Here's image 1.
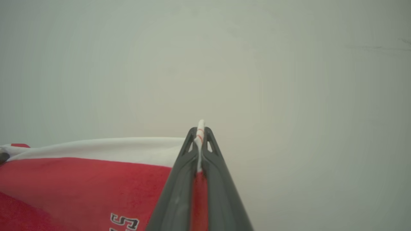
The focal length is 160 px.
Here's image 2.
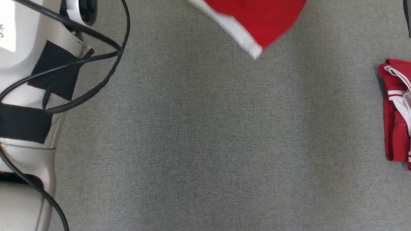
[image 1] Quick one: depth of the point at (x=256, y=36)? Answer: around 31.5 cm
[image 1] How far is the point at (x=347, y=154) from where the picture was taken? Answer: around 28.2 cm
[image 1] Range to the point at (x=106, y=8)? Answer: around 36.1 cm
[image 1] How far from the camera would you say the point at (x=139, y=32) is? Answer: around 35.4 cm
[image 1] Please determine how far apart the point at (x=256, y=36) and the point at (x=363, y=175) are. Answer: around 32.6 cm
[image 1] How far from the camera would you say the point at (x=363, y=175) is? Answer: around 27.2 cm
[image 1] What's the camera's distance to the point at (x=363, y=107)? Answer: around 27.6 cm
